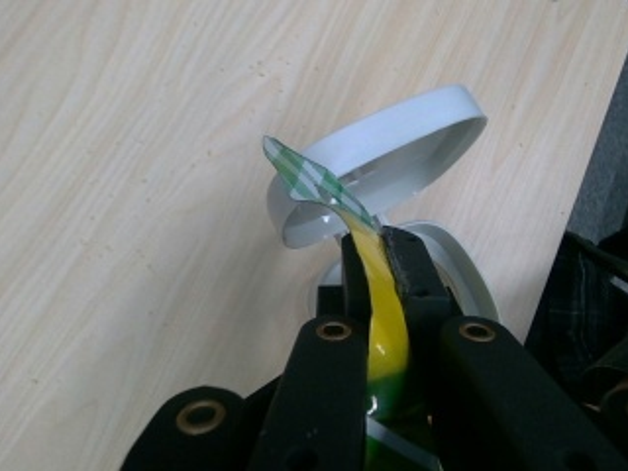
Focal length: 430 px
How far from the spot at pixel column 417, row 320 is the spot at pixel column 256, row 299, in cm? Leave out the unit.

20.9

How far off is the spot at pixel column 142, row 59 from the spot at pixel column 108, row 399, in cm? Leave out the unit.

22.5

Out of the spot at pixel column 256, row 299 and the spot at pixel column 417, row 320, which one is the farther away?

spot at pixel column 256, row 299

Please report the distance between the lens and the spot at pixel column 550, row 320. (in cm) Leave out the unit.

37.7

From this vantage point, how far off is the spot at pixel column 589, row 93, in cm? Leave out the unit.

32.8

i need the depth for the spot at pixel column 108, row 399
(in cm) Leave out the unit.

26.3

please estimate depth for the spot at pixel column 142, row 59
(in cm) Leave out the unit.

30.5

